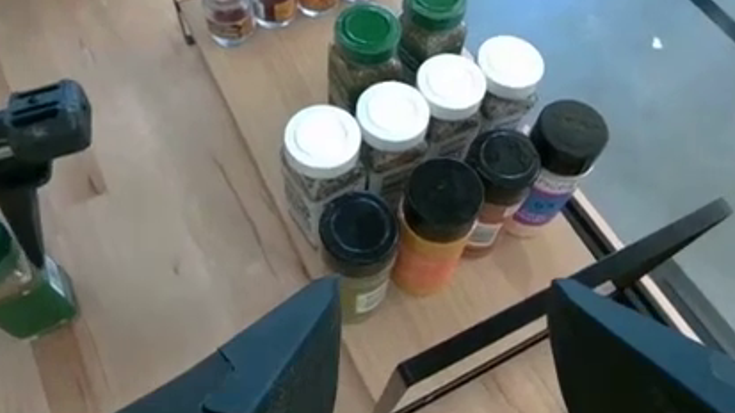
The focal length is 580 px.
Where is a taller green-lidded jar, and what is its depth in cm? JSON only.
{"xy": [20, 296], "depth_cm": 35.4}
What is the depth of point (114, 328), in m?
0.421
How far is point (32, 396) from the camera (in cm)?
39.4
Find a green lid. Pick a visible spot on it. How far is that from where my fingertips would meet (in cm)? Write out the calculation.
Where the fingertips would meet: pixel (449, 301), depth: about 10.9 cm
Green lid: pixel (369, 31), depth: about 38.1 cm
Ahead = object depth - fingertip depth = 38.1 - 10.9 = 27.2 cm
Right of the fingertips: about -2.7 cm
Down from the fingertips: about -13.2 cm
Straight-line distance = sqrt(ahead^2 + right^2 + down^2) = sqrt(27.2^2 + (-2.7)^2 + (-13.2)^2) = 30.4 cm
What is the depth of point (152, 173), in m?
0.484
